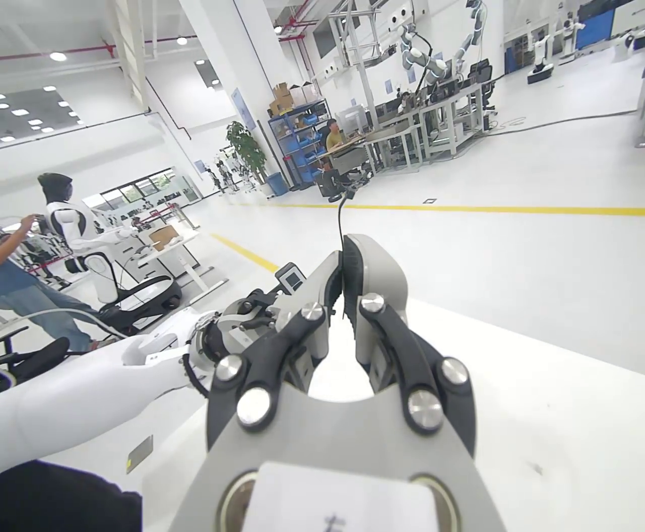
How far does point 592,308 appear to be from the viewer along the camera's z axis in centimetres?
103.8

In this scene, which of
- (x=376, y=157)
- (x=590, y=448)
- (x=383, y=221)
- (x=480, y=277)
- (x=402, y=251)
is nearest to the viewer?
(x=590, y=448)

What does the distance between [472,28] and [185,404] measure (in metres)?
5.58

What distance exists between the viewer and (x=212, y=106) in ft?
20.62

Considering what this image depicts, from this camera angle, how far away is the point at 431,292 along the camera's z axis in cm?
146.3

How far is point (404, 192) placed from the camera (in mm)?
3045

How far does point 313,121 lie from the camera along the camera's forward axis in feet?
16.08

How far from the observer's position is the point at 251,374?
66 mm

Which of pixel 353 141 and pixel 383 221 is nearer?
pixel 383 221

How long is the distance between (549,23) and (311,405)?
25.347 feet

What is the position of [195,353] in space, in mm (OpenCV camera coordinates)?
(-173, 124, 266)

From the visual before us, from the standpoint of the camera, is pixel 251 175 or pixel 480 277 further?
pixel 251 175

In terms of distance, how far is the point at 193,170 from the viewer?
254.11 inches

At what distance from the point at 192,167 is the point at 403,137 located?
19.794ft

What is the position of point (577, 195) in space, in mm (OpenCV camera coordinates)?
(1824, -416, 1741)

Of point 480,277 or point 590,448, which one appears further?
point 480,277

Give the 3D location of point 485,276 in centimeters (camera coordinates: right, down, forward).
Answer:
(90.9, 17.7, 141.6)

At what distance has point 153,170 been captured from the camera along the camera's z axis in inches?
234.22

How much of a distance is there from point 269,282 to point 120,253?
158.9 cm

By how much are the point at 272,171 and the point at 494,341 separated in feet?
19.44

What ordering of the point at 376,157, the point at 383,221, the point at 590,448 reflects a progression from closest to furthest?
1. the point at 590,448
2. the point at 383,221
3. the point at 376,157

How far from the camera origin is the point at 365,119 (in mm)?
4149

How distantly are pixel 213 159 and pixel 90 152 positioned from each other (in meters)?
2.49
